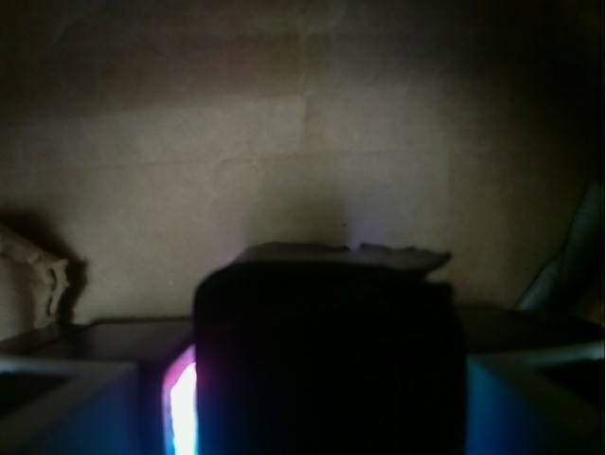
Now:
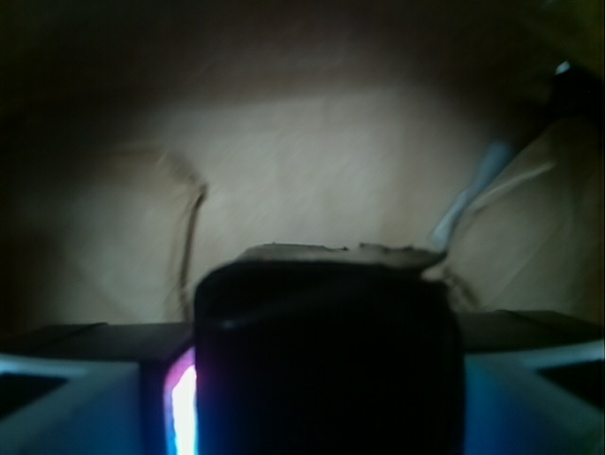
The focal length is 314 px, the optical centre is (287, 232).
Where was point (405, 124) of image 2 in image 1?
[458, 145]
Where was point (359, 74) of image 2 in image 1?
[378, 47]
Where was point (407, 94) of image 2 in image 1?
[463, 90]
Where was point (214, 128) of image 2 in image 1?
[94, 150]
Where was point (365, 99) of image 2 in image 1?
[387, 96]
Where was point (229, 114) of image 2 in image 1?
[123, 122]
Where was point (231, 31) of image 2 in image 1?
out of view
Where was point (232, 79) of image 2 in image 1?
[123, 52]
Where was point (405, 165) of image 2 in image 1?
[456, 219]
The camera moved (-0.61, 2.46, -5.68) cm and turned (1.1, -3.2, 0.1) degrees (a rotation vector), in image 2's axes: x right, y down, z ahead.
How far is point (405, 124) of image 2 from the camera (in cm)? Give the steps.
In image 1: (458, 145)
Lens distortion: small
Without the rotation = (458, 145) rotated by (-1.1, 3.2, -0.1) degrees = (480, 148)
Disparity in x = 480 - 405 = 75 px
Pixels from centre = 480 - 287 = 193 px
Depth = (focal length * move right - pixels from centre * move ahead) / disparity = (314 * (-0.61) - 193 * (-5.68)) / 75 = (-191.54 - (-1096.24)) / 75 = 904.7 / 75 = 12.1 cm
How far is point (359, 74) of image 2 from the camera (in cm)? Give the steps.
In image 1: (378, 47)
Lens distortion: small
Without the rotation = (378, 47) rotated by (-1.1, 3.2, -0.1) degrees = (396, 52)
Disparity in x = 396 - 359 = 37 px
Pixels from centre = 396 - 287 = 109 px
Depth = (focal length * move right - pixels from centre * move ahead) / disparity = (314 * (-0.61) - 109 * (-5.68)) / 37 = (-191.54 - (-619.12)) / 37 = 427.58 / 37 = 11.6 cm
